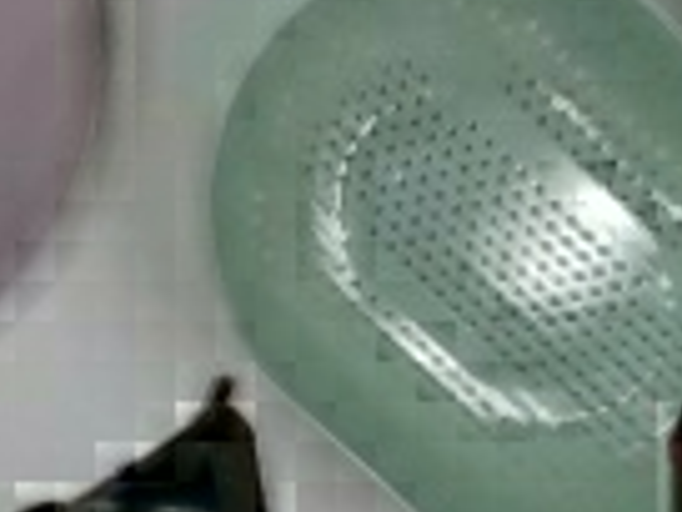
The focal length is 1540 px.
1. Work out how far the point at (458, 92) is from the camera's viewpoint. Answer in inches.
22 inches
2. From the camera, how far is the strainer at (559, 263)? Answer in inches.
22 inches
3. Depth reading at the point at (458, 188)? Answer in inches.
22 inches
